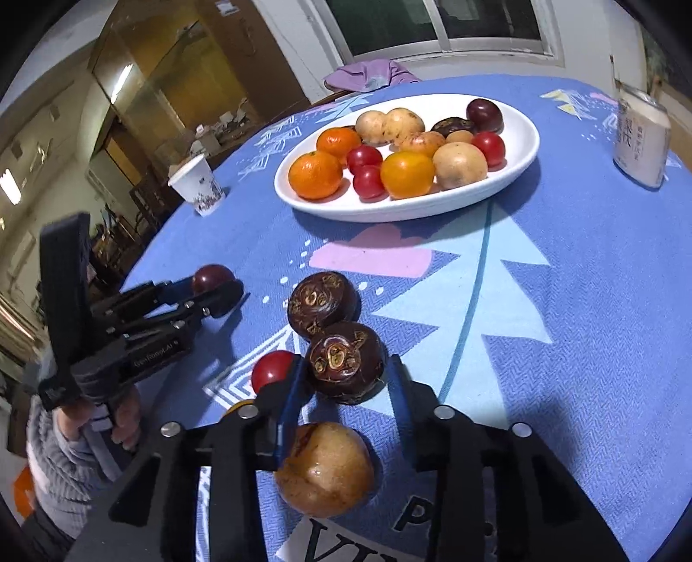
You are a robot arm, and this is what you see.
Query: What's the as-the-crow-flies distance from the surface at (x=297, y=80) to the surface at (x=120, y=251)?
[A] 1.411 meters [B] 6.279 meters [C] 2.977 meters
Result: C
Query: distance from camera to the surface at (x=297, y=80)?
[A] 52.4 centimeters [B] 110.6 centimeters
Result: B
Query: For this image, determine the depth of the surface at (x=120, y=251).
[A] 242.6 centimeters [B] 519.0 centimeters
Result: A
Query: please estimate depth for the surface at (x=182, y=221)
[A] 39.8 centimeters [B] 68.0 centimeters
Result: A
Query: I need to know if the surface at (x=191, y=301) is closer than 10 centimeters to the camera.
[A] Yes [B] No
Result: B
